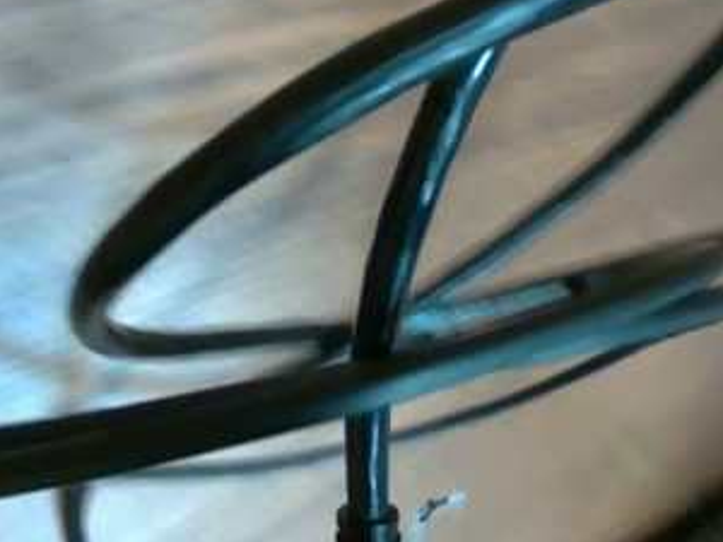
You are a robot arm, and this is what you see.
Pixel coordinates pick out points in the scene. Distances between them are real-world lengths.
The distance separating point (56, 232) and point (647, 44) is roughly 173 millimeters.
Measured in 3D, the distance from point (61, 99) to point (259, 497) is 139 millimeters.
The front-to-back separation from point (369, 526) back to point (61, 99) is 65 millimeters.
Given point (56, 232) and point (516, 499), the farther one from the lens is point (516, 499).
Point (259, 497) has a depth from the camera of 243 millimeters.
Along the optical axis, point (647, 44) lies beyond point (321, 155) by 41 millimeters.
